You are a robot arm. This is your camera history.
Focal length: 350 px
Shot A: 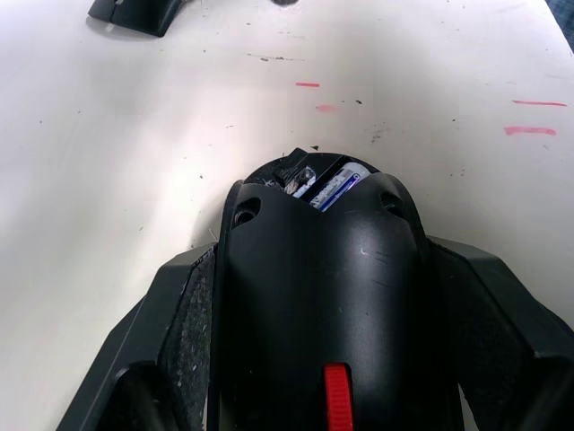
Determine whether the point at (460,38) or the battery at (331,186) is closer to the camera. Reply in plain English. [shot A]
Of the two, the point at (460,38) and the battery at (331,186), the one nearest the camera is the battery at (331,186).
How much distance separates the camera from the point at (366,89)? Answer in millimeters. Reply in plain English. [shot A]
Relative to the camera, the point at (366,89) sits at a depth of 168 mm.
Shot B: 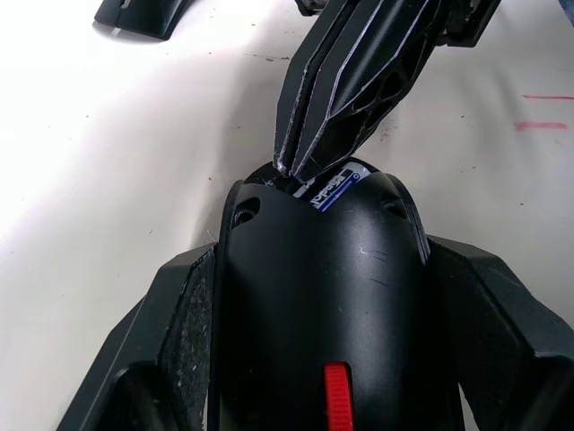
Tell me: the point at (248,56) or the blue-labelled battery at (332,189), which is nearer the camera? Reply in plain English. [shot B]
Between the point at (248,56) and the blue-labelled battery at (332,189), the lens is nearest to the blue-labelled battery at (332,189).
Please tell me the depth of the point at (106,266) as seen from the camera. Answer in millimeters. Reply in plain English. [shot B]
The point at (106,266) lies at roughly 122 mm from the camera.
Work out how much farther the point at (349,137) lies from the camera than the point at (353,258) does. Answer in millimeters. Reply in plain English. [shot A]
The depth of the point at (349,137) minus the depth of the point at (353,258) comes out to 63 mm.
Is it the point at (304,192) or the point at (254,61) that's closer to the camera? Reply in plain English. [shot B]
Of the point at (254,61) and the point at (304,192), the one nearer the lens is the point at (304,192).
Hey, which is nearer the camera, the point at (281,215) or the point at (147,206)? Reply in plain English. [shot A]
Of the point at (147,206) and the point at (281,215), the one nearer the lens is the point at (281,215).
